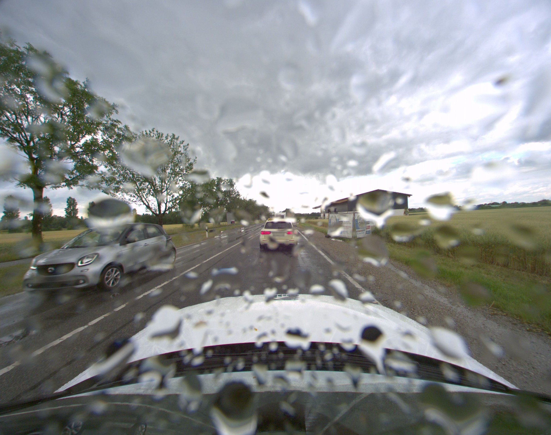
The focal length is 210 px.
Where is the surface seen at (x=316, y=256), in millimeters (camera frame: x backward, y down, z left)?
(-7777, 1502, -1399)

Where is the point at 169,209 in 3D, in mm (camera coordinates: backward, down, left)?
(-29477, -985, 15776)

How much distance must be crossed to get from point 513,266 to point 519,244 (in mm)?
688

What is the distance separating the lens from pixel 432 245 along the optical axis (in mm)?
9169

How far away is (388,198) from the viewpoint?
7518cm

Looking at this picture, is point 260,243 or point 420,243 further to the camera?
point 420,243

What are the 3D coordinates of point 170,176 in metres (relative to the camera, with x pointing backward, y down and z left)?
(-28.44, -5.44, 15.06)

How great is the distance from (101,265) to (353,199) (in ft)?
254

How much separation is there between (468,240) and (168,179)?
28995mm

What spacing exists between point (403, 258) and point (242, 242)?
345 inches

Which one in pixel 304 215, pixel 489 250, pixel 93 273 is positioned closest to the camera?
pixel 93 273

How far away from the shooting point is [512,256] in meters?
6.14

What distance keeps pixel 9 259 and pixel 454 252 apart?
21867mm

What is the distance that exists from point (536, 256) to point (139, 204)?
34645 mm

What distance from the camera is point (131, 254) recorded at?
5.48 metres

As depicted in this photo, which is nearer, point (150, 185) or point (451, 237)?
point (451, 237)

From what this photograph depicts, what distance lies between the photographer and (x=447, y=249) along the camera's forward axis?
8321 mm

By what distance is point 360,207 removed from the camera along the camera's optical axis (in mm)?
75524

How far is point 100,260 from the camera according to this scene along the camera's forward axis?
491 centimetres

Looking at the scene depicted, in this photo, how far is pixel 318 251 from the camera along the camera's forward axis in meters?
8.85

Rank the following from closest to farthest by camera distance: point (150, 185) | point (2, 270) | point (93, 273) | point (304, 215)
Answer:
point (93, 273) → point (2, 270) → point (150, 185) → point (304, 215)

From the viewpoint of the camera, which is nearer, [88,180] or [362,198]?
[88,180]

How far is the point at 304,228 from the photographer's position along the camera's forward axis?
2814cm
